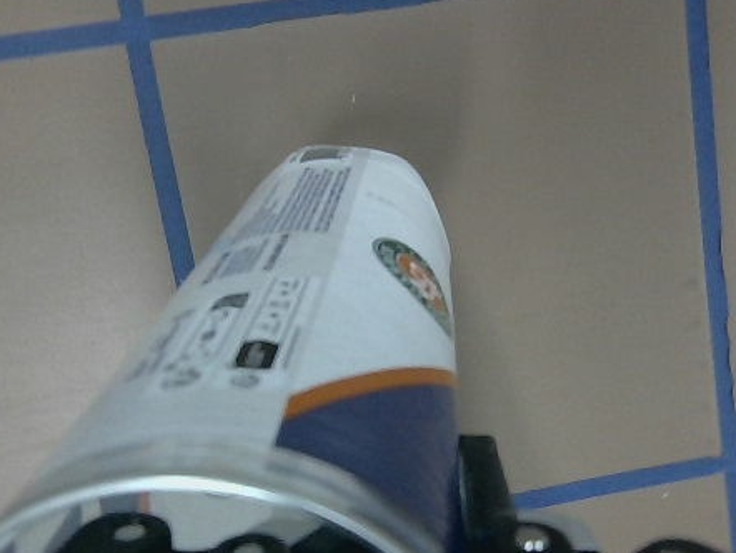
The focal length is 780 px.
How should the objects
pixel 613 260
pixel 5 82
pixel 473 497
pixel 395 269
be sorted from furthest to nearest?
pixel 613 260, pixel 5 82, pixel 395 269, pixel 473 497

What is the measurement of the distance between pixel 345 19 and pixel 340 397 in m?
0.24

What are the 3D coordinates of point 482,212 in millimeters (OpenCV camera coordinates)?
(52, -29, 353)

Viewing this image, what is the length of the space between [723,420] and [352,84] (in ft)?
0.78

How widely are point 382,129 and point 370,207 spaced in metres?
0.13

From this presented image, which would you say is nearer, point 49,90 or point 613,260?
point 49,90

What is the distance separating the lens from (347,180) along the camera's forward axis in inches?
9.58

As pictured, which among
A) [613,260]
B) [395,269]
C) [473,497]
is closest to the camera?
[473,497]

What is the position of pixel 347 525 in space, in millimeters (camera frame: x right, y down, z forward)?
(-3, 38, 119)

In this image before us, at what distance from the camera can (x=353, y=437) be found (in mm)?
134

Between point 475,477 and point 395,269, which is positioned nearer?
point 475,477

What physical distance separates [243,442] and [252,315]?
4.6cm

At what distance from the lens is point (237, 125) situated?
1.120 ft

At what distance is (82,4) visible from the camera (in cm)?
33.1

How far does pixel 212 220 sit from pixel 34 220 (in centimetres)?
7.6

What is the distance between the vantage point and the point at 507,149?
35.0 cm

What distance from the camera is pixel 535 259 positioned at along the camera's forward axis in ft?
1.17

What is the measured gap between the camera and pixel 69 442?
144 mm

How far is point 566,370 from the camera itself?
36.5cm

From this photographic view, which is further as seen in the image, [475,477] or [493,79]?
[493,79]

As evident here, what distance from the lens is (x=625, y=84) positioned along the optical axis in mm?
349

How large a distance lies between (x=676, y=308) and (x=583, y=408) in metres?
0.07

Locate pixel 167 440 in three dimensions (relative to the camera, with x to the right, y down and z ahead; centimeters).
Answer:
(-3.2, 2.7, 12.7)
